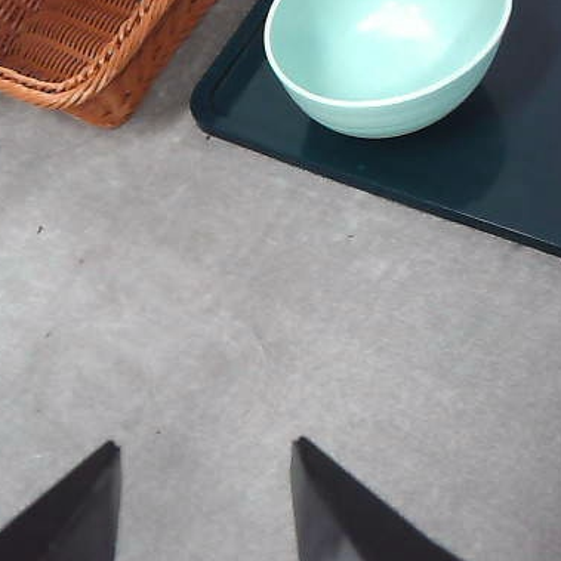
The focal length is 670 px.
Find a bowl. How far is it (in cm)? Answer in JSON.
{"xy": [384, 36], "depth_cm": 38.8}
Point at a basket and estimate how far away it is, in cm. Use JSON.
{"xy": [45, 25], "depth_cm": 50.2}
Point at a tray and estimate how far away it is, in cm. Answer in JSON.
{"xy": [548, 162], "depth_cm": 33.0}
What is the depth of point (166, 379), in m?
0.349
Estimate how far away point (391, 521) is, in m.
0.090
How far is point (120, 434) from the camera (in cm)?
34.3
